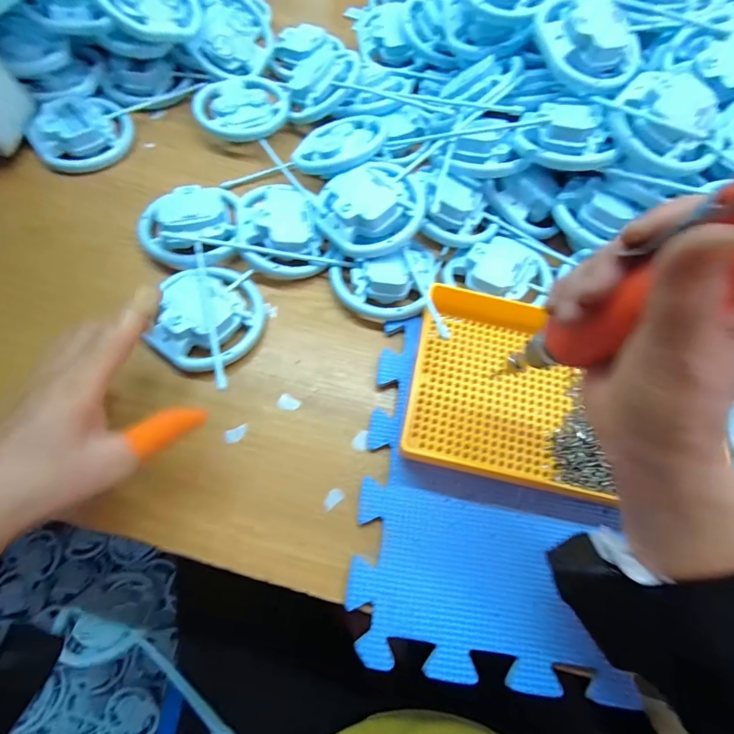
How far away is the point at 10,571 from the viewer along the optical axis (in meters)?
0.834

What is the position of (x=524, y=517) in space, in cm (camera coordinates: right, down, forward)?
(12.0, 11.6, 29.0)

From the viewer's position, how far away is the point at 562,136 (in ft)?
1.160

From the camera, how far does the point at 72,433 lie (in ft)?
0.674

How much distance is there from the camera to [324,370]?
1.118 feet

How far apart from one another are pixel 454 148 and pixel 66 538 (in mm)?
1096

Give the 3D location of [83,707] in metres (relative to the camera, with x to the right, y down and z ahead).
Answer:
(-0.564, 0.677, 0.753)

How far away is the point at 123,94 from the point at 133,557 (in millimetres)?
856

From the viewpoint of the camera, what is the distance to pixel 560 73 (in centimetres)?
36.0

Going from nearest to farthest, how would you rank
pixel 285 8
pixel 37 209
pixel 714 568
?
pixel 714 568 < pixel 37 209 < pixel 285 8

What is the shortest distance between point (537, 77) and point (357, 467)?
1.377 ft

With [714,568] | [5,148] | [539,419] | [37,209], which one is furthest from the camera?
[37,209]

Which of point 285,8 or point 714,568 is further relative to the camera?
point 285,8

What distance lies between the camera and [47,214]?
1.528 ft

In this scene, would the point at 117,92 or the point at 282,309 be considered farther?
the point at 117,92

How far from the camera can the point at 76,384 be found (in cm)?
21.1

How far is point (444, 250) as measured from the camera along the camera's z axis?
39.4 centimetres

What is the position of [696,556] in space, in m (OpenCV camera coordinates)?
(0.152, 0.087, 0.175)

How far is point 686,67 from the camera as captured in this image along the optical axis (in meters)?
0.367

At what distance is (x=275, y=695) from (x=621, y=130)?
0.728 m

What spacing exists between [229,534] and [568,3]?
0.551m

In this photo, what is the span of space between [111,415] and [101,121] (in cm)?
35.2

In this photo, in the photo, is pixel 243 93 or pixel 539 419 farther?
pixel 243 93
